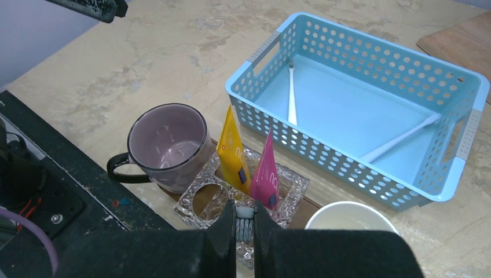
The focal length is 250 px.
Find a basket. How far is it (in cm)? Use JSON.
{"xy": [372, 86], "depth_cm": 43.6}
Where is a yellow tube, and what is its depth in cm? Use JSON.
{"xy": [234, 169], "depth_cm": 23.1}
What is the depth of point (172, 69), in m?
0.49
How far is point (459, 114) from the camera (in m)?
0.33
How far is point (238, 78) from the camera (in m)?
0.36
